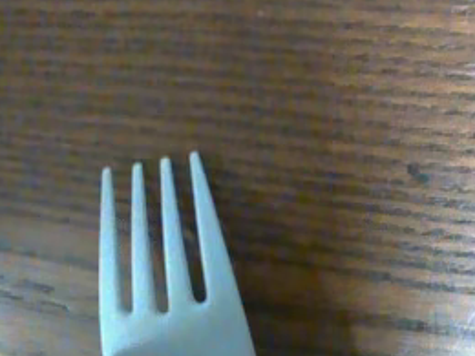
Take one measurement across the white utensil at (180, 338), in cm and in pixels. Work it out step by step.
Physical span ≈ 2.4 cm
Edges: (103, 355), (246, 324)
Span in pixels = √((246 − 103)² + (355 − 324)²) = 146 px
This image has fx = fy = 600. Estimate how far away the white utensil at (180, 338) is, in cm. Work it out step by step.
Distance = focal length × physical span ÷ span in pixels = 600 × 2.4 ÷ 146 = 9.9 cm
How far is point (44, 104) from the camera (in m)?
0.104
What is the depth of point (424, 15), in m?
0.087
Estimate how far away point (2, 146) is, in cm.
10.7
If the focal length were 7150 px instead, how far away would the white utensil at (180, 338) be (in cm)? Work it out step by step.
Distance = focal length × physical span ÷ span in pixels = 7150 × 2.4 ÷ 146 = 117.5 cm
